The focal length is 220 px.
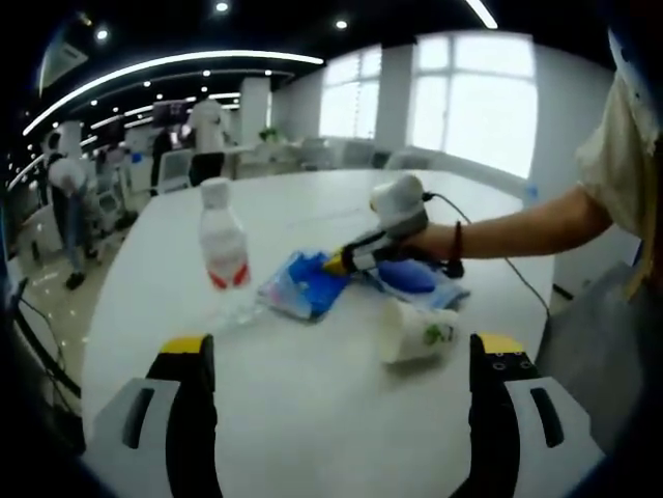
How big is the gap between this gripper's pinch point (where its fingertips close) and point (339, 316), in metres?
0.160

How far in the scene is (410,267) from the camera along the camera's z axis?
0.370 m

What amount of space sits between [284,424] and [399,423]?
0.107 metres

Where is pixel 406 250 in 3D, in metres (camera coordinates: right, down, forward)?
(0.094, 0.009, 0.304)

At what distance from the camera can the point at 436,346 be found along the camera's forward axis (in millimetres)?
196

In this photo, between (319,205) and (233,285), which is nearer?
(233,285)

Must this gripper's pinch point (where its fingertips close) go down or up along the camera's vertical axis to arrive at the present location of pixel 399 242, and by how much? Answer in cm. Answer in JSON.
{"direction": "up", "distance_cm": 5.3}

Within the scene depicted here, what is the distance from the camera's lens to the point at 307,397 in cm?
17.4

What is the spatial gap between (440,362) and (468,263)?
10.95 inches

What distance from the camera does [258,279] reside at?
33.0 cm

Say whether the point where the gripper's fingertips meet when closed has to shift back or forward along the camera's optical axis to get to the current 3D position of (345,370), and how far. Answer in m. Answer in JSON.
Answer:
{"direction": "forward", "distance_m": 0.082}

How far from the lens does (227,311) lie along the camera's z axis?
0.258 meters

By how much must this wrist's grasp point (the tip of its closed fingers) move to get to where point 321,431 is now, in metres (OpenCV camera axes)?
(-0.014, 0.117, 0.019)

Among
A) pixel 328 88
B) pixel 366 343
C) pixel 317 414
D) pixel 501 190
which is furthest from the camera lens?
pixel 328 88

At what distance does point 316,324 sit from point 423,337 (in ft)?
0.437

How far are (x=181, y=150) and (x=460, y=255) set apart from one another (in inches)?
95.49

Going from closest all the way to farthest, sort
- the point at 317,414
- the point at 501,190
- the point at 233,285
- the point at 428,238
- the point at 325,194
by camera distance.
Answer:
the point at 317,414
the point at 233,285
the point at 428,238
the point at 325,194
the point at 501,190

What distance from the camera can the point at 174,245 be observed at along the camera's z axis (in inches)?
15.50

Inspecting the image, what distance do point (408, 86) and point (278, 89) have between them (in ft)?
16.005

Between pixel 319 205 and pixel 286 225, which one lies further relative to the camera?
pixel 319 205

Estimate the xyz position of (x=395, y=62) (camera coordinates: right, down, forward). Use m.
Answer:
(0.801, -2.645, 2.336)

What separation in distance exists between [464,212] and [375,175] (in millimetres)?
589

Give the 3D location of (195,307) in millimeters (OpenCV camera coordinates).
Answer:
(-207, 91, 256)

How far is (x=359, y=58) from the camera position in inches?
111.73

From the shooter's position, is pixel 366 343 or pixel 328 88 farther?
pixel 328 88

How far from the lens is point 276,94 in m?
5.407

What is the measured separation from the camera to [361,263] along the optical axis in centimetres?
31.5
